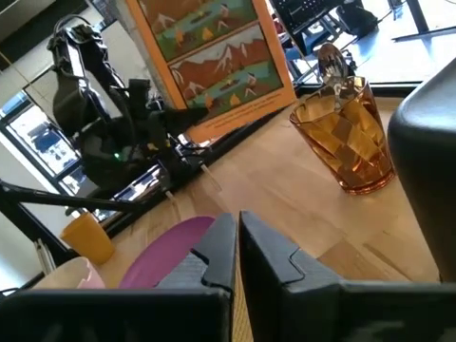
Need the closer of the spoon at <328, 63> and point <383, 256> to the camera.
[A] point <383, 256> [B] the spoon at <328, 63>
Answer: A
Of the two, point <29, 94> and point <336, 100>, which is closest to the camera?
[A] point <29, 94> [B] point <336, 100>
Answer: B
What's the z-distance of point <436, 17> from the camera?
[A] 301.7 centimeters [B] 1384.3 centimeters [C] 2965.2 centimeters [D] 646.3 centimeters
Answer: A
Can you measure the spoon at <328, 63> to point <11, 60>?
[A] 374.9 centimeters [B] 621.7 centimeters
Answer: A
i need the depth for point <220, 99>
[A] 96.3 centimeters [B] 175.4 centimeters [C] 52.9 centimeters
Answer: C
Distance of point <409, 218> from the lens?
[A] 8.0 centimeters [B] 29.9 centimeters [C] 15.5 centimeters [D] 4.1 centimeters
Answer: B
